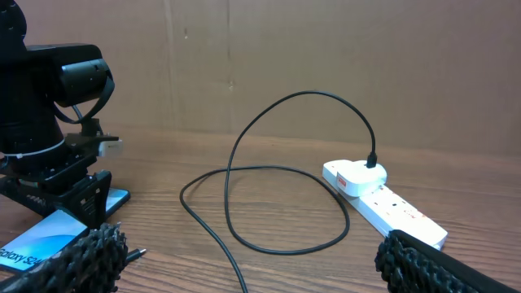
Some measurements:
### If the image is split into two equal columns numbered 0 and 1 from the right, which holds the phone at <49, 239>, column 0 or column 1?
column 1

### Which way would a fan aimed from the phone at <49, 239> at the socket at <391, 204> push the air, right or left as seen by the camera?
right

